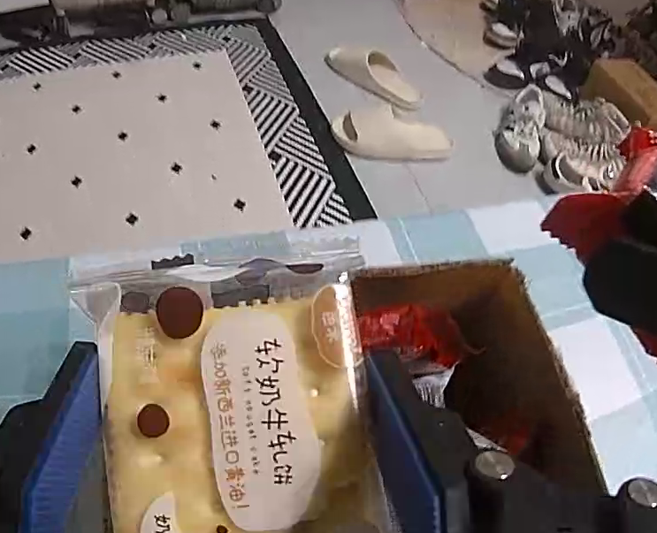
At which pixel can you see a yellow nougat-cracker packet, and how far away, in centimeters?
(241,431), 11.8 centimeters

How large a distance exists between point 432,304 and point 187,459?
212 millimetres

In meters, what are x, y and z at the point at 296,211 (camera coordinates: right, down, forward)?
(-0.071, -0.124, 1.221)

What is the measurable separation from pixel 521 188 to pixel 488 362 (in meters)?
1.227

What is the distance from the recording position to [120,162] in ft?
3.999

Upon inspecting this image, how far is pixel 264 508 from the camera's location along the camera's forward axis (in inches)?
4.45

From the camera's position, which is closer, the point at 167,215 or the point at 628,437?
the point at 628,437

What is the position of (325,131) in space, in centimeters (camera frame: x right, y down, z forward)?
(-0.3, -35.8, 141.5)

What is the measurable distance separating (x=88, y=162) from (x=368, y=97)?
817 millimetres

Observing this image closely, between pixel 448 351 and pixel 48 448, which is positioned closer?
pixel 48 448

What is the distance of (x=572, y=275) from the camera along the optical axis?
0.495 m

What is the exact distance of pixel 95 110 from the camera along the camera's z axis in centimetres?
131.5

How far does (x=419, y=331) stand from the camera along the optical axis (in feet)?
0.963

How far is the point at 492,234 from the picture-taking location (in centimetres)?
50.3

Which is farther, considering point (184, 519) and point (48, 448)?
point (184, 519)

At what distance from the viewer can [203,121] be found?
135.5 cm

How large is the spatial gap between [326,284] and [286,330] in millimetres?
16

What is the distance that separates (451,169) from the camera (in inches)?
55.76

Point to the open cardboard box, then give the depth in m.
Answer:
[533,361], 0.281 m
